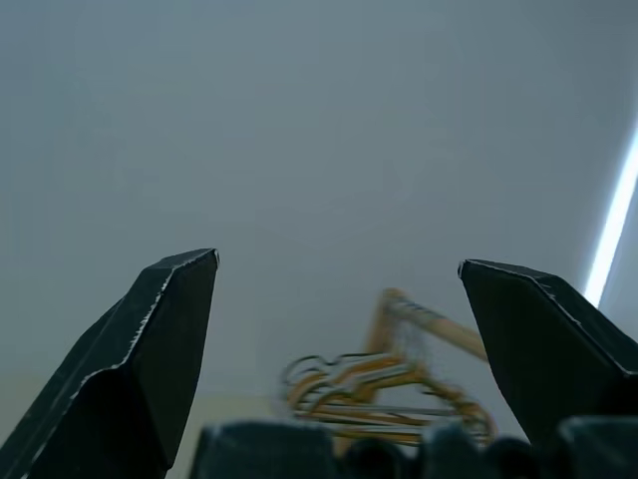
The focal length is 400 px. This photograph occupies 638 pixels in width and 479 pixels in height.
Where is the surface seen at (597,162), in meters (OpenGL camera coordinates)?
(0.603, 0.162, -0.826)

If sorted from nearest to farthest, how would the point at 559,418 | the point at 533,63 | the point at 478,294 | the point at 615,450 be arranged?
the point at 615,450 → the point at 559,418 → the point at 478,294 → the point at 533,63

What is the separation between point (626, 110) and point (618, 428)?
3.369 ft

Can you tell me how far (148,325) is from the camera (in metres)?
0.06

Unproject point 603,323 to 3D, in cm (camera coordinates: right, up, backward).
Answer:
(4.9, -1.4, -6.6)

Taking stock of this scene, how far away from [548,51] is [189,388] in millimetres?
972

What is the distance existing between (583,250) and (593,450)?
97.5cm

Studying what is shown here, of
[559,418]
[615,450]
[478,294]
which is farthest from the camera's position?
[478,294]

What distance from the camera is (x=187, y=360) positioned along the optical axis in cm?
7.9

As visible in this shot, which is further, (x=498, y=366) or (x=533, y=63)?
(x=533, y=63)

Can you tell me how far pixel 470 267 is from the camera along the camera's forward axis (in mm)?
103

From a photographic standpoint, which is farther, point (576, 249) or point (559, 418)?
point (576, 249)

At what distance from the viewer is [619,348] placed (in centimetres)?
6.1

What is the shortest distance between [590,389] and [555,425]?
0.01 metres

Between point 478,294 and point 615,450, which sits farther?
point 478,294

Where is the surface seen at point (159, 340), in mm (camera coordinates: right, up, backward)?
(-26, -17, -65)

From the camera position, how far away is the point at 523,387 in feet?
0.26

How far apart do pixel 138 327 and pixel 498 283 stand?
0.242 ft

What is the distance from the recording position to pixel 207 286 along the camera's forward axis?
9.7cm

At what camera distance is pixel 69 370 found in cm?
5.8

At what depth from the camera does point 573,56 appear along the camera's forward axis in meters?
0.80

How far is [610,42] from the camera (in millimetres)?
800
